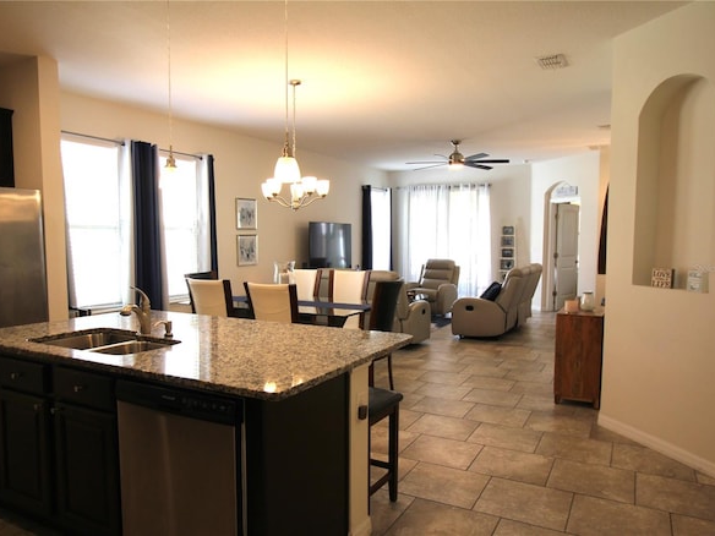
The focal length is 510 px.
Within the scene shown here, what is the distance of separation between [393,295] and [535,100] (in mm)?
2566

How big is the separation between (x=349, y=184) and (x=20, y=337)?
7.32 metres

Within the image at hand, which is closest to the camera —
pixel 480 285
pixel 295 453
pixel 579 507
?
pixel 295 453

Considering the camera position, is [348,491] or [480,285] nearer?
[348,491]

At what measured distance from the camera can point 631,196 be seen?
3.55 meters

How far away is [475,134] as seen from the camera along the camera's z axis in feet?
22.6

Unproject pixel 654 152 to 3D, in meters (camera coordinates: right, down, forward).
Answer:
(2.04, -0.80, 3.58)

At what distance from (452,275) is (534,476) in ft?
21.0

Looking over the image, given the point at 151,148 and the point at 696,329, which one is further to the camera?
the point at 151,148

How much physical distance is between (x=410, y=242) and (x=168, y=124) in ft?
20.5

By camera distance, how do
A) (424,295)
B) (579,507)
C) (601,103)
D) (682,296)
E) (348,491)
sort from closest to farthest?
(348,491) < (579,507) < (682,296) < (601,103) < (424,295)

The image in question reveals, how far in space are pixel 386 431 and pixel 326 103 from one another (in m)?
3.32

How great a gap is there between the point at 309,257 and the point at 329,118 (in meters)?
2.70

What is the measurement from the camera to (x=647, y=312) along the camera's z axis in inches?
137

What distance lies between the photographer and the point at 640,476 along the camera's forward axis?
3045 mm

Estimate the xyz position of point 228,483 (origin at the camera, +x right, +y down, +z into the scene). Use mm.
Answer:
(-458, 766, 1811)

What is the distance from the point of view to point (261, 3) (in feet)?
9.83

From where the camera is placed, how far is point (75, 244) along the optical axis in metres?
4.87

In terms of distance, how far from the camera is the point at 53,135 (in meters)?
4.03

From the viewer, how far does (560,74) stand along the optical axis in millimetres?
4366

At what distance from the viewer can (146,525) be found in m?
2.04

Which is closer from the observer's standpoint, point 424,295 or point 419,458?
point 419,458

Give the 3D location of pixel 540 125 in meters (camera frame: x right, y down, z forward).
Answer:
(2.26, -1.77, 6.41)
